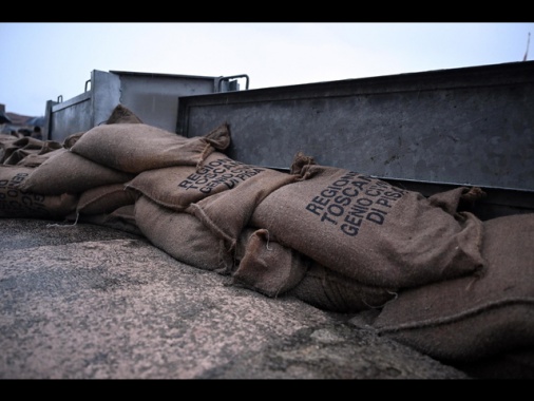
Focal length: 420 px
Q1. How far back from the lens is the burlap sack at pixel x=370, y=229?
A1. It's about 89cm away.

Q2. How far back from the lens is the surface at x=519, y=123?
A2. It's about 109cm away.

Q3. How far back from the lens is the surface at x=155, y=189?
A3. It's about 123cm away.

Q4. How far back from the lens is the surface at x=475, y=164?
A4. It's about 115cm away.

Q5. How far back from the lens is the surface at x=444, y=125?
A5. It's about 120cm away.

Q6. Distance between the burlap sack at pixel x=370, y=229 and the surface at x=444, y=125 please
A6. It comes to 51cm.

